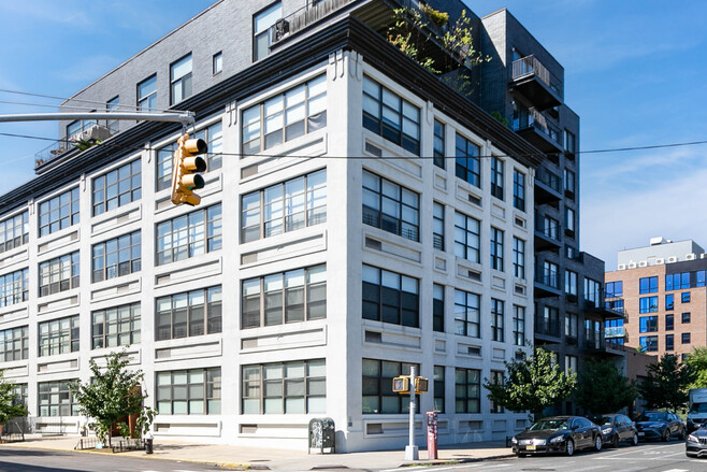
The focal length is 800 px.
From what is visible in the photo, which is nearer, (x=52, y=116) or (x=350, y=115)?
(x=52, y=116)

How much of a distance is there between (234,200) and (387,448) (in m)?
12.5

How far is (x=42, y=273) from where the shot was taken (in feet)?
164

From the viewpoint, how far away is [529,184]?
46.6 metres

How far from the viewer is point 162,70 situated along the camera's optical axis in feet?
145

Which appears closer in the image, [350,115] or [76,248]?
[350,115]

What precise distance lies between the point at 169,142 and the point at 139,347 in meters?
10.6

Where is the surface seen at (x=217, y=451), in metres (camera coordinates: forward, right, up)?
(31.05, -5.24, -8.24)

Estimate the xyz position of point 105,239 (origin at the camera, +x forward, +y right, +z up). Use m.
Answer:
(44.16, -13.82, -0.17)

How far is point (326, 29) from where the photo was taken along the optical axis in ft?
101

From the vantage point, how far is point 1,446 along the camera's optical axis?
37.6 metres

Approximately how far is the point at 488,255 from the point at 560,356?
16.3 metres

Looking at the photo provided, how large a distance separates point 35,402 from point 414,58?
31.7 metres

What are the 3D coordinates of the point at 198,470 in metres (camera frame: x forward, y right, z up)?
(23.56, -4.54, -6.81)

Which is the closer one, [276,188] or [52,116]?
[52,116]

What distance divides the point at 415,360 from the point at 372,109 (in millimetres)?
10827

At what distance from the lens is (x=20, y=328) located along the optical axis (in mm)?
51912

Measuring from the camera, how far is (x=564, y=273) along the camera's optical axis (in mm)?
56055

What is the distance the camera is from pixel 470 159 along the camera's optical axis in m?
40.3

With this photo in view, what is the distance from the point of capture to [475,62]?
44.9 m

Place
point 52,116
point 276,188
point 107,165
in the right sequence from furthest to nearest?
point 107,165 → point 276,188 → point 52,116

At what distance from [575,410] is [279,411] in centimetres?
2819

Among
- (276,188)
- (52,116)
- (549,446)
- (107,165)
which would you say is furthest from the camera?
(107,165)
